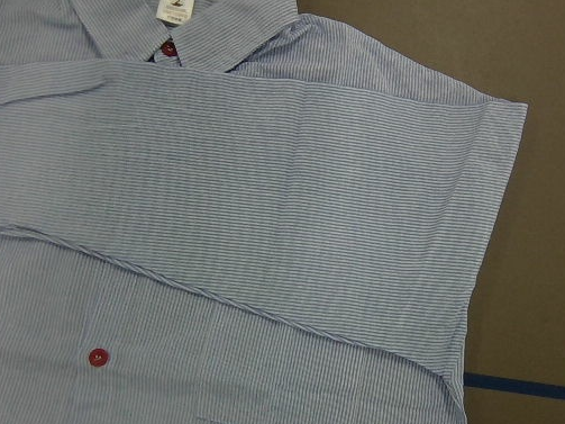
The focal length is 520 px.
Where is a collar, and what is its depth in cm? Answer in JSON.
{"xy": [251, 10], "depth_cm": 40.8}
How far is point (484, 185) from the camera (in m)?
0.400
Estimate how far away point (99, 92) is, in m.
0.395
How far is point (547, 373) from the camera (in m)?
0.395
